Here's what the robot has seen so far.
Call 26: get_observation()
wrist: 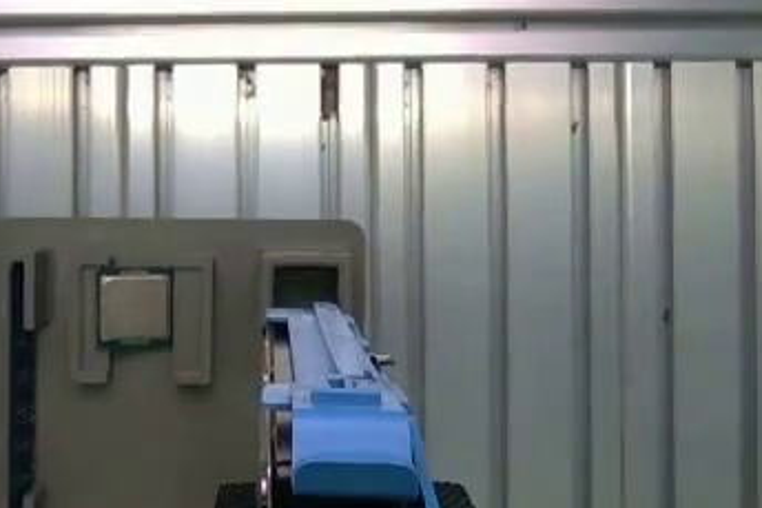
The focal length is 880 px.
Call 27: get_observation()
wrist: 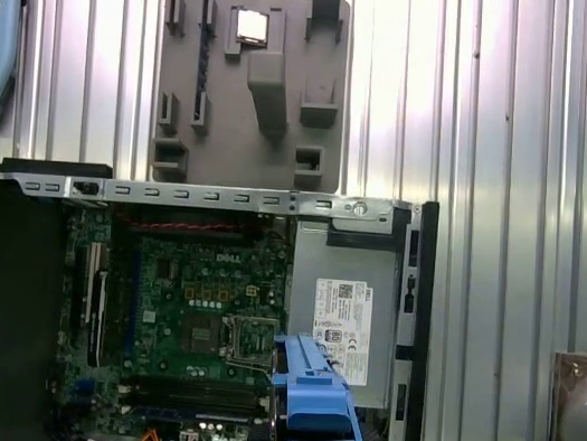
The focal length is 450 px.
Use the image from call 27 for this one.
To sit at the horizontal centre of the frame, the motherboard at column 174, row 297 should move right.
